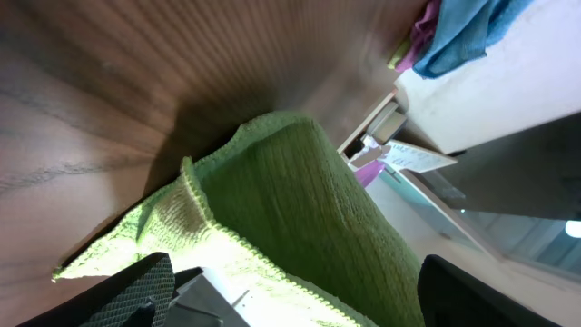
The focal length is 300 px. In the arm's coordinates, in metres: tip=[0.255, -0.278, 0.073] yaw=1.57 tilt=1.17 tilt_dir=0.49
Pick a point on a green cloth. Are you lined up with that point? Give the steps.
Green cloth: pixel (267, 216)
Where the gripper would land if lowered vertically: (115, 97)
Gap right in the image: about 0.001 m
Gap up in the image: about -0.100 m
Image right, in the arm's axes = (cos(yaw), sin(yaw)) = (cos(1.57), sin(1.57)) = (0.001, 1.000)
Image up, in the arm's axes = (-sin(yaw), cos(yaw)) = (-1.000, 0.001)
Move = gap right * image right + gap up * image up = 0.001 * (0.001, 1.000) + (-0.100) * (-1.000, 0.001) = (0.100, 0.001) m
Target = tip + move = (0.255, -0.278) + (0.100, 0.001) = (0.355, -0.277) m
Distance to move = sqrt(0.100^2 + 0.001^2) = 0.100 m
Lined up (within 0.02 m)? 0.100 >= 0.02, so no
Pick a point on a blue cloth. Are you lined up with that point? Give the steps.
Blue cloth: pixel (475, 21)
Where the gripper would land if lowered vertically: (115, 97)
Gap right in the image: about 0.353 m
Gap up in the image: about -0.238 m, after correcting for the viewing angle (in raw pixels, the point is above the landing spot)
Image right, in the arm's axes = (cos(yaw), sin(yaw)) = (cos(1.57), sin(1.57)) = (0.001, 1.000)
Image up, in the arm's axes = (-sin(yaw), cos(yaw)) = (-1.000, 0.001)
Move = gap right * image right + gap up * image up = 0.353 * (0.001, 1.000) + (-0.238) * (-1.000, 0.001) = (0.238, 0.353) m
Target = tip + move = (0.255, -0.278) + (0.238, 0.353) = (0.493, 0.075) m
Distance to move = sqrt(0.238^2 + 0.353^2) = 0.426 m
Lined up (within 0.02 m)? 0.426 >= 0.02, so no
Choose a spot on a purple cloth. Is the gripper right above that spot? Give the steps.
Purple cloth: pixel (422, 32)
Where the gripper would land if lowered vertically: (115, 97)
Gap right in the image: about 0.323 m
Gap up in the image: about -0.274 m, after correcting for the viewing angle (in raw pixels, the point is above the landing spot)
Image right, in the arm's axes = (cos(yaw), sin(yaw)) = (cos(1.57), sin(1.57)) = (0.001, 1.000)
Image up, in the arm's axes = (-sin(yaw), cos(yaw)) = (-1.000, 0.001)
Move = gap right * image right + gap up * image up = 0.323 * (0.001, 1.000) + (-0.274) * (-1.000, 0.001) = (0.274, 0.323) m
Target = tip + move = (0.255, -0.278) + (0.274, 0.323) = (0.529, 0.045) m
Distance to move = sqrt(0.274^2 + 0.323^2) = 0.424 m
Lined up (within 0.02 m)? 0.424 >= 0.02, so no
